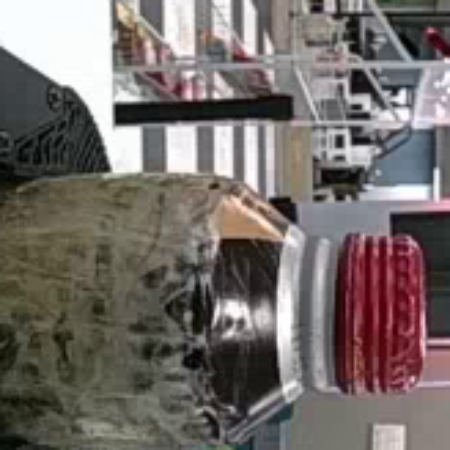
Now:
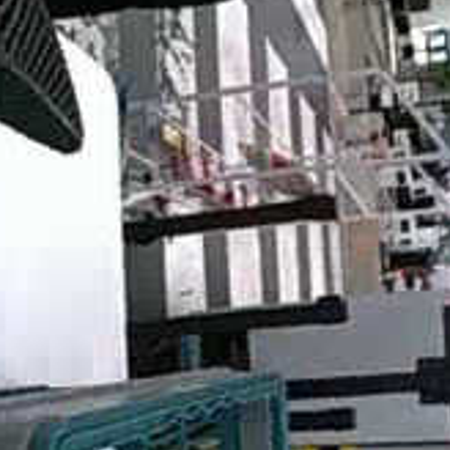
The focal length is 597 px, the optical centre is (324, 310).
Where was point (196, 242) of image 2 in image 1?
[136, 136]
